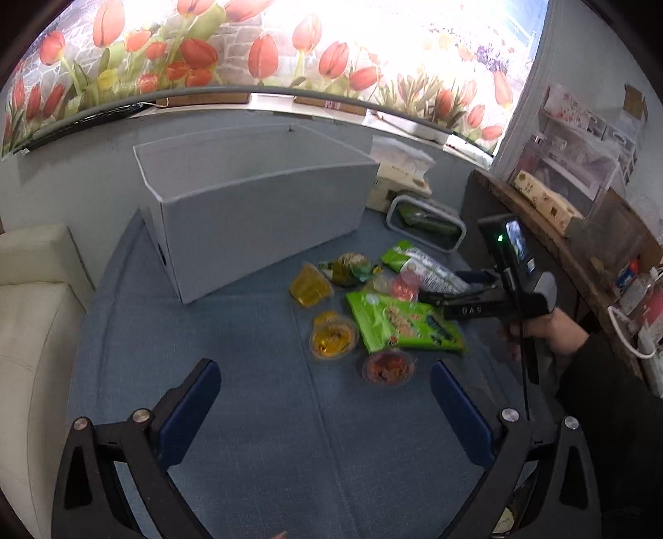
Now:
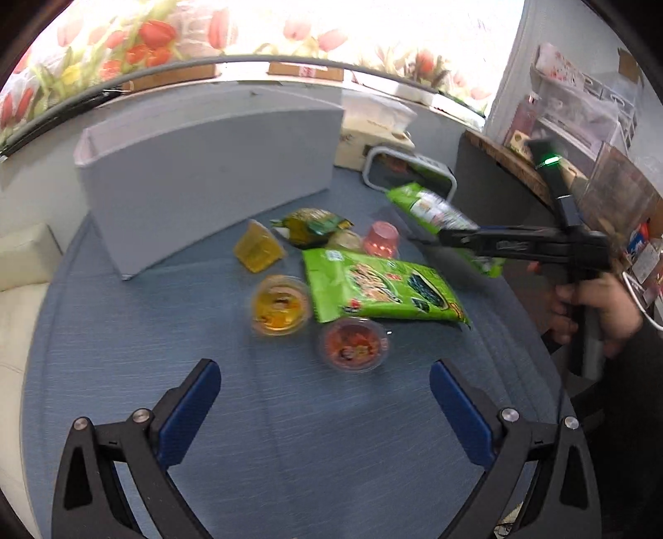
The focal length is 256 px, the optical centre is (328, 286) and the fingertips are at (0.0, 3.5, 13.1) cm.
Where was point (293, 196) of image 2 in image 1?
[329, 236]
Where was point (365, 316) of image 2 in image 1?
[397, 347]
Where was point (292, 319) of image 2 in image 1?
[342, 347]
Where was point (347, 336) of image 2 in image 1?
[385, 362]
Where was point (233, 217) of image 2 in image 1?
[281, 254]
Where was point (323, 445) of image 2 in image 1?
[366, 442]
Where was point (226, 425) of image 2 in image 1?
[291, 429]
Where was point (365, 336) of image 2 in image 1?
[398, 362]
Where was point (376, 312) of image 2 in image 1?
[406, 344]
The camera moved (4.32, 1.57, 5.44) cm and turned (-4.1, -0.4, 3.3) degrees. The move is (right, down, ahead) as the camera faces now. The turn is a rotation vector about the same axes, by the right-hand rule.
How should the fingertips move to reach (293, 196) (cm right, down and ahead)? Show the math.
Match in image 1: (329, 236)
Lens distortion: too large to triangulate
Depth ≈ 30.1 cm
Right of the camera ≈ -4.3 cm
Down from the camera ≈ -11.2 cm
Offset = (right, down, depth) - fingertips = (-4.3, -11.2, 30.1) - (0.0, 3.5, 13.1) = (-4.3, -14.7, 17.0) cm
Between the fingers? no
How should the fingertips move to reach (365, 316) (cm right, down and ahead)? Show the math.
Match in image 1: (397, 347)
Lens distortion: too large to triangulate
Depth ≈ 17.0 cm
Right of the camera = (x - centre x) × depth / focal length = (365 - 328) × 17.0 / 256 = 2.5 cm
Down from the camera = (y - centre y) × depth / focal length = (316 - 286) × 17.0 / 256 = 2.0 cm
Offset = (right, down, depth) - fingertips = (2.5, 2.0, 17.0) - (0.0, 3.5, 13.1) = (2.5, -1.5, 3.9) cm
Between the fingers? no
